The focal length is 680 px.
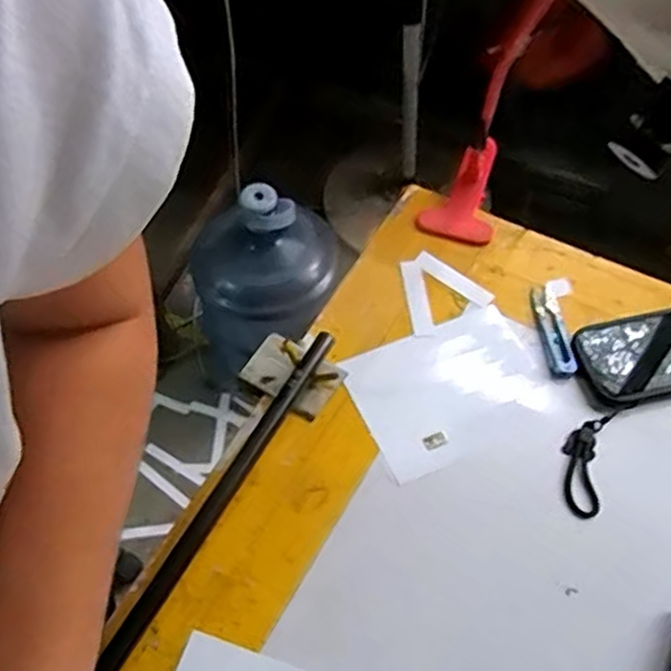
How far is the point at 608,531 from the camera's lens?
53.5cm

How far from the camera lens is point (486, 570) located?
518 mm

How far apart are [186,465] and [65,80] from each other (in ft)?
3.808

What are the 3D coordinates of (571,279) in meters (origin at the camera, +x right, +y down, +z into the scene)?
(0.221, -0.049, 0.671)

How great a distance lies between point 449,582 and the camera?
51.1 centimetres

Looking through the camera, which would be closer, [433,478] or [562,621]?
[562,621]

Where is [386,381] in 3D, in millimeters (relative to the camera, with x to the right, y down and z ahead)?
(44, 42, 607)

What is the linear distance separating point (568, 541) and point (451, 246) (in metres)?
0.306

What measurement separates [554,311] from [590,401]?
9.5cm

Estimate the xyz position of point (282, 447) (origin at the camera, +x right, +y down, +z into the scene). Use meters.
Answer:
(-0.044, 0.095, 0.566)

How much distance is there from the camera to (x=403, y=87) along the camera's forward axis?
1.524m

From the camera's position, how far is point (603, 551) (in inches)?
20.63

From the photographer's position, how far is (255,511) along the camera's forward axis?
533 mm

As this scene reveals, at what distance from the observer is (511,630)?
19.25 inches

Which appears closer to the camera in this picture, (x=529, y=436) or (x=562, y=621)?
(x=562, y=621)

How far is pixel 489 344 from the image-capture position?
636mm

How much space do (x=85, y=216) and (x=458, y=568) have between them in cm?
40.7

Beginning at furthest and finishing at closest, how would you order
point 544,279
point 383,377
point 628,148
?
point 628,148 > point 544,279 > point 383,377

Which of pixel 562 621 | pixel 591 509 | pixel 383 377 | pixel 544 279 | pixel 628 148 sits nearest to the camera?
pixel 562 621

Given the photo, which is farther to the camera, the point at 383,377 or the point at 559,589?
the point at 383,377

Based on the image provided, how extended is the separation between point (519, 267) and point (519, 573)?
0.988 ft

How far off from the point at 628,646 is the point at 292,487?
275 millimetres

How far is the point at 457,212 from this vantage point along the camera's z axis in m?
0.714
